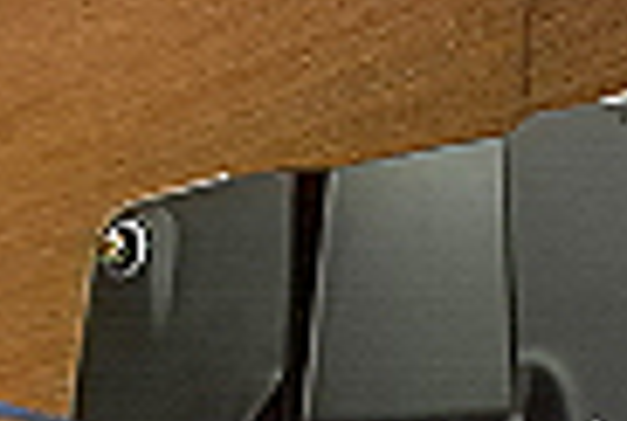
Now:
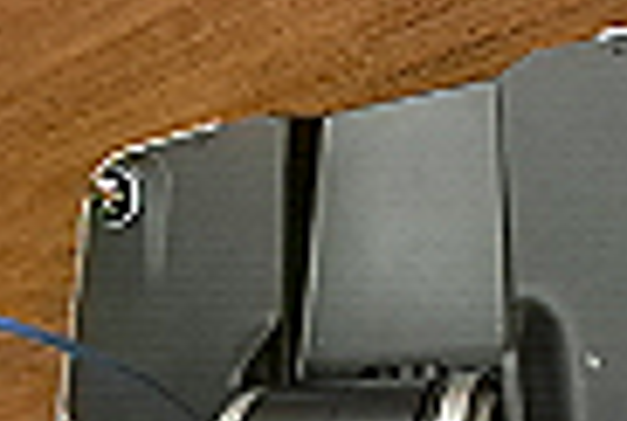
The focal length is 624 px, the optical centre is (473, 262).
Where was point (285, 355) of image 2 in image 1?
[288, 417]
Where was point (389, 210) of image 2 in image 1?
[394, 267]
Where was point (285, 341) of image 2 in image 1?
[288, 403]
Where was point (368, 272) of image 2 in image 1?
[373, 330]
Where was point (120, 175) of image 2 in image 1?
[126, 227]
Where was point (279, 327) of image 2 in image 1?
[281, 389]
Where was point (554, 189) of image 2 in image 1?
[560, 253]
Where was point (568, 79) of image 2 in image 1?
[574, 143]
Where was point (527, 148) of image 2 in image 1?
[533, 211]
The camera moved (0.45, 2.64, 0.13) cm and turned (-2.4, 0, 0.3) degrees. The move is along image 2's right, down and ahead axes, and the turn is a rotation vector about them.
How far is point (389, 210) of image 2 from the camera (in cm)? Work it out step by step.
Match in image 1: (394, 267)
Lens distortion: small
Without the rotation = (394, 267) rotated by (2.4, 0, -0.3) degrees = (394, 241)
Shift in y = 241 - 210 = 31 px
Pixels from centre = 241 - 262 = -21 px
Depth = (focal length * move down - pixels from centre * move ahead) / shift = (624 * 2.64 - (-21) * 0.13) / 31 = (1647.36 - (-2.73)) / 31 = 1650.09 / 31 = 53.2 cm
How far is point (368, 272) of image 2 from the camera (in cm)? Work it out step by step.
Match in image 1: (373, 330)
Lens distortion: small
Without the rotation = (373, 330) rotated by (2.4, 0, -0.3) degrees = (374, 304)
Shift in y = 304 - 272 = 32 px
Pixels from centre = 304 - 262 = 42 px
Depth = (focal length * move down - pixels from centre * move ahead) / shift = (624 * 2.64 - 42 * 0.13) / 32 = (1647.36 - 5.46) / 32 = 1641.9 / 32 = 51.3 cm
